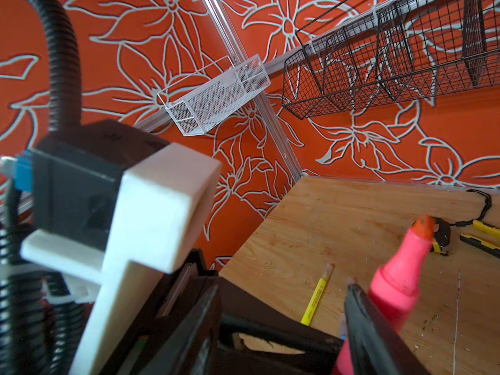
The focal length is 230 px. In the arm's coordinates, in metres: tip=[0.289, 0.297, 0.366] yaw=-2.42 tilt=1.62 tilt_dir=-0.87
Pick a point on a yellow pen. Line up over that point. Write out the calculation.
Yellow pen: at (315, 296)
Spot straight below the gripper: (281, 297)
Offset right in the image ≈ -0.095 m, after correcting for the viewing angle (in raw pixels, the point is right of the landing spot)
Offset up in the image ≈ 0.265 m
Image right, in the arm's axes = (cos(yaw), sin(yaw)) = (cos(-2.42), sin(-2.42)) = (-0.751, -0.661)
Image up, in the arm's axes = (-sin(yaw), cos(yaw)) = (0.661, -0.751)
Move = offset right × image right + offset up × image up = -0.095 × (-0.751, -0.661) + 0.265 × (0.661, -0.751) = (0.247, -0.136) m
Goal = tip + move = (0.289, 0.297) + (0.247, -0.136) = (0.536, 0.161) m
Length of the move = √(0.247² + (-0.136)²) = 0.282 m
Lined up before moving (within 0.02 m)? 0.282 ≥ 0.02, so no
